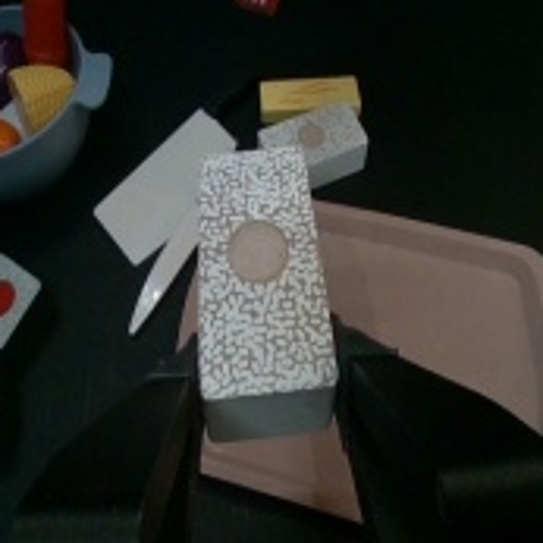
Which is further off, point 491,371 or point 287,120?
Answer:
point 287,120
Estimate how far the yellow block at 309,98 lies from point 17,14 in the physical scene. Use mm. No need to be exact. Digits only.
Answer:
228
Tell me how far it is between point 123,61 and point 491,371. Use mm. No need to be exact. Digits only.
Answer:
344
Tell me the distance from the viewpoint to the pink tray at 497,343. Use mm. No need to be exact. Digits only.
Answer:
310
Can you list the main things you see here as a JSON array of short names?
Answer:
["speckled block held in the gripper", "second speckled block", "yellow block", "white cleaver-shaped item", "white knife-shaped blade", "pink tray", "blue-grey bowl with colourful items", "white block with a red dot", "black gripper fingers"]
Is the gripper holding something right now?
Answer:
Yes, the gripper is holding a block with a speckled pattern.
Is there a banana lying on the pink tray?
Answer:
No, there is no banana on the pink tray.
